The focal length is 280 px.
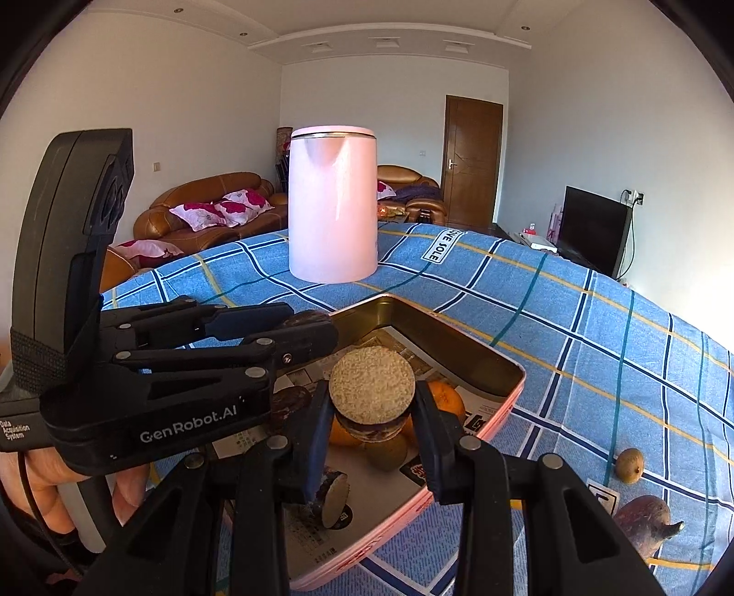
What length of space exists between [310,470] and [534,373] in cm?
23.7

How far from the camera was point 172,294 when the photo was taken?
326 millimetres

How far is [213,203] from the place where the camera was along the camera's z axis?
2293 mm

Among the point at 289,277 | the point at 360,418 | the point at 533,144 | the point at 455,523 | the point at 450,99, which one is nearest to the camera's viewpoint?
the point at 360,418

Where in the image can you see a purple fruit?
[641,518]

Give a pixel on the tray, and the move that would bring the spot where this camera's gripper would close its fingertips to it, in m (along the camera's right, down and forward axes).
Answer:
[464, 341], offset (0.072, -0.017, 0.082)

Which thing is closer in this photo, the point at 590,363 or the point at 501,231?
the point at 590,363

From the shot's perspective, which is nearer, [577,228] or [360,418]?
[360,418]

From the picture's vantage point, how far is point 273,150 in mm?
3562

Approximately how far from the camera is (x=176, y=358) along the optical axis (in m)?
0.082

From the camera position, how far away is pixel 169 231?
1.794m

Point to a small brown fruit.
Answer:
(630, 464)

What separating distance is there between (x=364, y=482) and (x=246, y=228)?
2.377 m

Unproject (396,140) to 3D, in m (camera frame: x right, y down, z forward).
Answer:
(0.377, -2.546, 3.511)

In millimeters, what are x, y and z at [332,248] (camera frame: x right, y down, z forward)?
(-51, -90, 367)

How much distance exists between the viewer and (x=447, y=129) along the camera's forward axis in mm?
3371

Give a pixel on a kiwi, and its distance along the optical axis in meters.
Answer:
[387,455], 0.151 meters

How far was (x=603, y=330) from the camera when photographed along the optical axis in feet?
0.870

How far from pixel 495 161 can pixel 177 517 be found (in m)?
4.614

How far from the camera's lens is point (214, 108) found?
2.246 metres

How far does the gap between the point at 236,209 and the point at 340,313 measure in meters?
2.520
